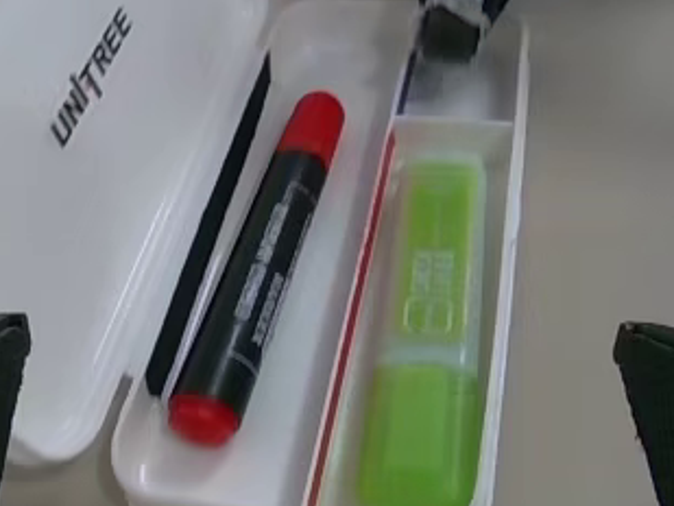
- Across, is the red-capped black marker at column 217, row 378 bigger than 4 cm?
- No
